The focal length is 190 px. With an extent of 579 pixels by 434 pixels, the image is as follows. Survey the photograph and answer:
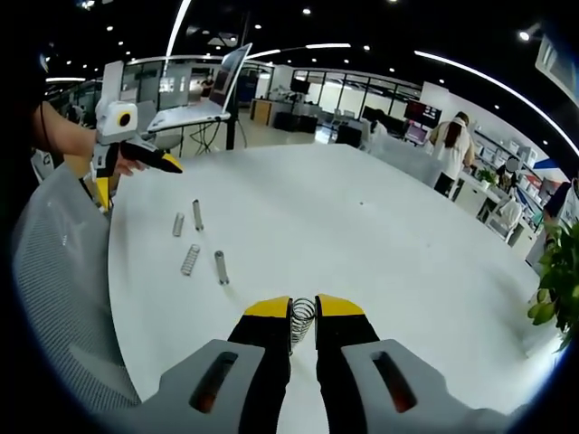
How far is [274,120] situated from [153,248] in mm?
5086

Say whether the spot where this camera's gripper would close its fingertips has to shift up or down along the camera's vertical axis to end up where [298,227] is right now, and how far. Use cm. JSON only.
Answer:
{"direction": "up", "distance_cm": 3.4}

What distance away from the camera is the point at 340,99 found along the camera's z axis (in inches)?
205.10

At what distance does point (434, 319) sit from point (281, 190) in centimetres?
44.8

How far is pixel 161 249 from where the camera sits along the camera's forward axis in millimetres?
252

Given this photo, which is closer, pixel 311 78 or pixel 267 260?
pixel 267 260

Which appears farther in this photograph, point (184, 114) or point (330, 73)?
point (330, 73)

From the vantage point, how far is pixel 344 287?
0.886 ft

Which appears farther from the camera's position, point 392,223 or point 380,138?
point 380,138

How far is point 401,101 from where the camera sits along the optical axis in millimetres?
4303

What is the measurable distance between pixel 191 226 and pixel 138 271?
133 millimetres

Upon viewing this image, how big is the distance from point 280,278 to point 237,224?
0.139 meters

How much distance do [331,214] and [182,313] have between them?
35.8 centimetres

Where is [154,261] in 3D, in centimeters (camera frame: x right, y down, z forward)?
(-22.2, 7.5, 22.8)

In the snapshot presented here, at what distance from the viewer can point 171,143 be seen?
1741 millimetres

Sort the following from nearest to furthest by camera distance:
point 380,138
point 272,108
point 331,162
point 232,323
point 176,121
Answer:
point 232,323, point 176,121, point 331,162, point 380,138, point 272,108

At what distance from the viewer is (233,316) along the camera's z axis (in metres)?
0.201

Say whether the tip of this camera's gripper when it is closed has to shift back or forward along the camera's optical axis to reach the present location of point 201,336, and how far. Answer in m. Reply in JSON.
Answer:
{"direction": "forward", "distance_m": 0.041}

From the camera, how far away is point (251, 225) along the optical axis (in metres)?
0.351

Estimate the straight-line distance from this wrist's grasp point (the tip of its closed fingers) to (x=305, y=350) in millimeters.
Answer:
113

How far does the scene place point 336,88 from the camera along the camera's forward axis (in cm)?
512.7

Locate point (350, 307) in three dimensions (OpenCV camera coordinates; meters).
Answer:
(0.027, 0.049, 0.087)

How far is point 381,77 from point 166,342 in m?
6.515

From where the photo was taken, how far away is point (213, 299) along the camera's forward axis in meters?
0.213

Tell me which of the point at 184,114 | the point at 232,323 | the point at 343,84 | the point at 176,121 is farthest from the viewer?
the point at 343,84

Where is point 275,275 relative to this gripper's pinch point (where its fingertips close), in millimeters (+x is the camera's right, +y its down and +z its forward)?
(-37, 29, 144)

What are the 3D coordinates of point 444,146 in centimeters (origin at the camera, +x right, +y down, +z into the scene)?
(168.4, -77.1, 162.6)
